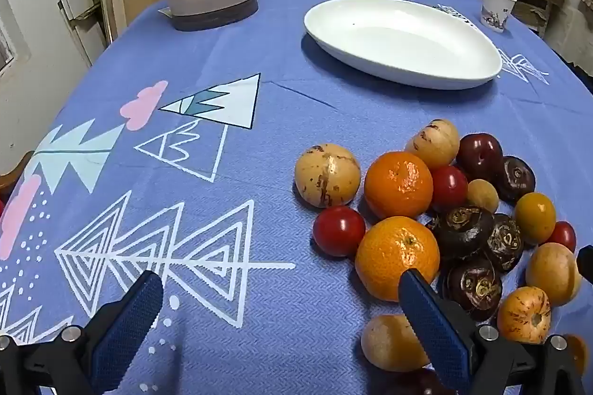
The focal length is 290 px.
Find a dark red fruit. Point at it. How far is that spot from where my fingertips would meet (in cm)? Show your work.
Where the fingertips would meet: at (281, 265), depth: about 13.1 cm
Dark red fruit: at (339, 229), depth: about 16.1 cm
Forward = object depth - fingertip depth = 16.1 - 13.1 = 3.0 cm
Right of the fingertips: about 3.3 cm
Down from the fingertips: about -1.2 cm
Straight-line distance = sqrt(forward^2 + right^2 + down^2) = sqrt(3.0^2 + 3.3^2 + (-1.2)^2) = 4.6 cm
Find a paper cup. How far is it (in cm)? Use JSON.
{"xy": [496, 3], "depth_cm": 34.7}
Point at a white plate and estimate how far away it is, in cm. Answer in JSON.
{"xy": [394, 39], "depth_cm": 33.5}
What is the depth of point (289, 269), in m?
0.17
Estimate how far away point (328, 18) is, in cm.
35.2
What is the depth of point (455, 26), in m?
0.33
